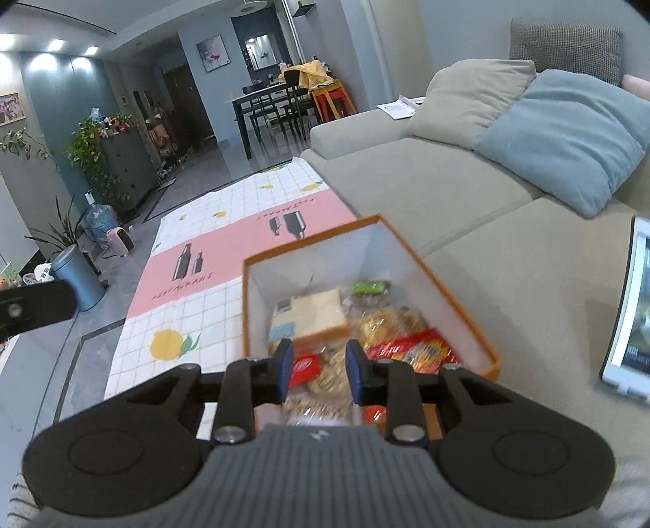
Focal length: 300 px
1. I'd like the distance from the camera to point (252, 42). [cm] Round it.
Point (252, 42) sits 382 centimeters from the camera.
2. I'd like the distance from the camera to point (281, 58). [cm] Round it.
Point (281, 58) sits 410 centimeters from the camera.
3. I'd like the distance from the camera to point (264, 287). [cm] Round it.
Point (264, 287) sits 46 centimeters from the camera.
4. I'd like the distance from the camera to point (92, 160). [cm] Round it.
Point (92, 160) sits 220 centimeters from the camera.
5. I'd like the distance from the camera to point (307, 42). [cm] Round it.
Point (307, 42) sits 308 centimeters from the camera.
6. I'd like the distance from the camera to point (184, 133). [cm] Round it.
Point (184, 133) sits 486 centimeters from the camera.
